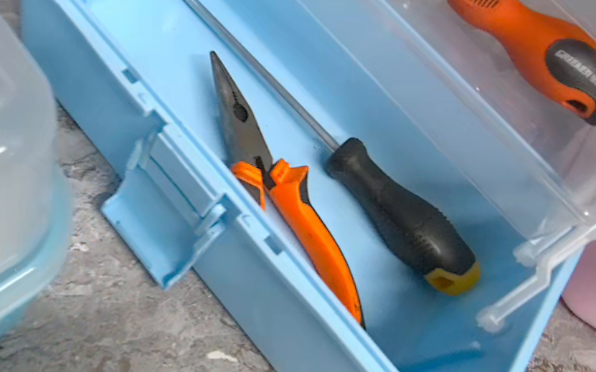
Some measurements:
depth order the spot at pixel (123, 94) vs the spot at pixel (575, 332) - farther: spot at pixel (575, 332)
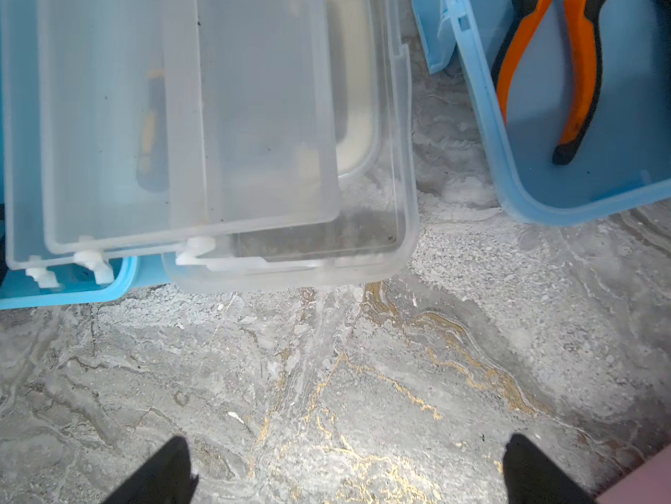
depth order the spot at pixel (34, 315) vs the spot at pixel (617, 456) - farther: spot at pixel (34, 315)
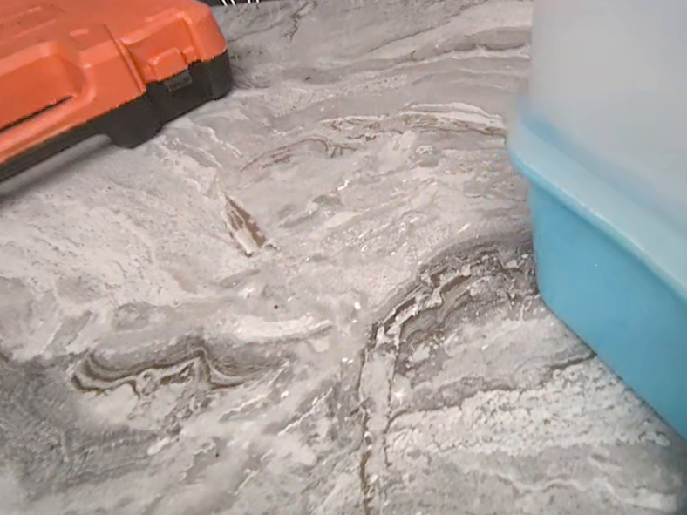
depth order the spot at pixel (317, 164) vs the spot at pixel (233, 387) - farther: spot at pixel (317, 164)
